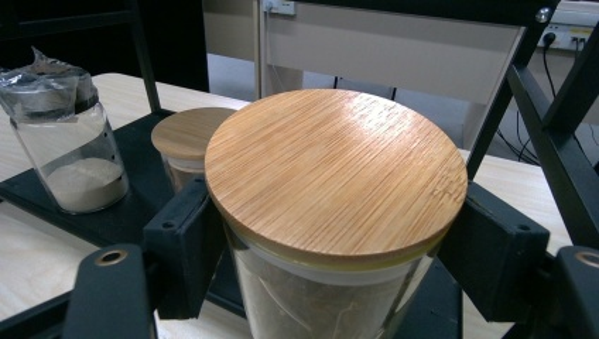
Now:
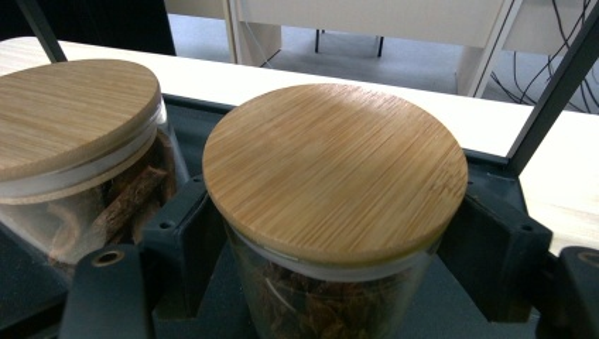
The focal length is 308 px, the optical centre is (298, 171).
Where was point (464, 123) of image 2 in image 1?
hidden
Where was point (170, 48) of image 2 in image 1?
[205, 85]
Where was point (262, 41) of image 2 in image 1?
[285, 84]
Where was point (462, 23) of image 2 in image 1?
[467, 81]
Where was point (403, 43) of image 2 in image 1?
[414, 94]
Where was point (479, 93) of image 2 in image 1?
hidden
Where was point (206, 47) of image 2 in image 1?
[234, 83]
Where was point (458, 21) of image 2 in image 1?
[463, 80]
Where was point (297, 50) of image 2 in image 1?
hidden
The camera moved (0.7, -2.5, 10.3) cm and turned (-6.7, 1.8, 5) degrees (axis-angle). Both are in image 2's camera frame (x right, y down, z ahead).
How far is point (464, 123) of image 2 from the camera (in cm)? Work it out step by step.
Match in image 1: hidden, so can't triangulate
Estimated depth ≈ 27.3 cm
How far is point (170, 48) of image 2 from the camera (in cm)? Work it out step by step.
Match in image 1: (205, 85)
Lens distortion: small
With the camera's turn undone = (205, 85) rotated by (6.7, -1.8, -5) degrees = (181, 53)
Parallax in x = 181 - 170 = 11 px
Pixels from centre = 181 - 298 = -117 px
Depth = (focal length * move right - pixels from centre * move ahead) / parallax = (308 * 0.7 - (-117) * 10.3) / 11 = (215.6 - (-1205.1)) / 11 = 1420.7 / 11 = 129.2 cm
